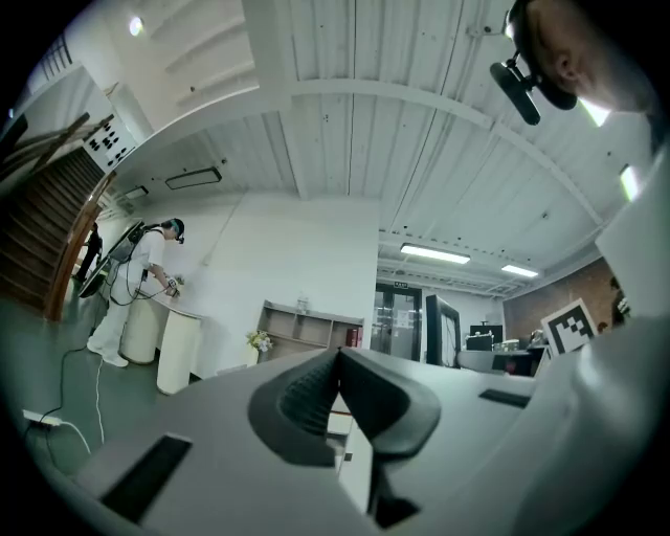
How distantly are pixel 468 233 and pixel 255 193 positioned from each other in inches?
135.85

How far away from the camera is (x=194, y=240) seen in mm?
1788

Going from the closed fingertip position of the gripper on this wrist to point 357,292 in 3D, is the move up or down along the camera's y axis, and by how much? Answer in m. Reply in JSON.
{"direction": "down", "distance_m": 0.169}

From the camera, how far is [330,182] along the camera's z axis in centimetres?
189.0

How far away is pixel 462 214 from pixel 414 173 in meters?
1.019

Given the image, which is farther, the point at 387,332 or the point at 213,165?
the point at 387,332

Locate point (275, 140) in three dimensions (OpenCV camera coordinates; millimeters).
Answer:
(-670, -1441, 1425)

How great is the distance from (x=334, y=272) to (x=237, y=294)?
1033 mm

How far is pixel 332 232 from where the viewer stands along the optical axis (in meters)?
1.743

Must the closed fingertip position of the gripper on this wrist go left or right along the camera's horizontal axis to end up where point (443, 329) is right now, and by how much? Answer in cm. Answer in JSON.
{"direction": "right", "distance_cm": 12.6}

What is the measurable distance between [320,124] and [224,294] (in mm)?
2004

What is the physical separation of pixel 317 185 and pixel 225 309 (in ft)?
6.065

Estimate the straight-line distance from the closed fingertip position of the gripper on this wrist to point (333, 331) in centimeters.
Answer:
130.2

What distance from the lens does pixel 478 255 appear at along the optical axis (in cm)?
248.1

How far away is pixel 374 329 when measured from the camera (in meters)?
3.668

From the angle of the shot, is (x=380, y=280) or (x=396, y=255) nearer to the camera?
(x=396, y=255)

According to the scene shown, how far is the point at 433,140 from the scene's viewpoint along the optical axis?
45.28 inches

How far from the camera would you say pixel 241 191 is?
214.1 centimetres

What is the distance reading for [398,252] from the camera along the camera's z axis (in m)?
2.994

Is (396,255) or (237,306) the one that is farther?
(396,255)

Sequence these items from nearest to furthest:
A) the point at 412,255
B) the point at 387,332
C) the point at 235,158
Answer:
the point at 235,158 < the point at 412,255 < the point at 387,332

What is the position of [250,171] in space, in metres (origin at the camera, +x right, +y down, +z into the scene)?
(-1.164, -1.346, 1.816)

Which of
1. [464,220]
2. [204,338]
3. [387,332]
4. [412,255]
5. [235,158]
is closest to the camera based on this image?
[204,338]

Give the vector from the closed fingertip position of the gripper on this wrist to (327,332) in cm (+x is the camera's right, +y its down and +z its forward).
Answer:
(-8.2, 50.0, 121.0)

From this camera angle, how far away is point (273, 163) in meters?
1.707

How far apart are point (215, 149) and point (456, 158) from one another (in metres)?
2.903

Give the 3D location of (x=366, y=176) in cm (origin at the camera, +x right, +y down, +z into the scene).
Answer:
(37.5, -111.2, 171.9)
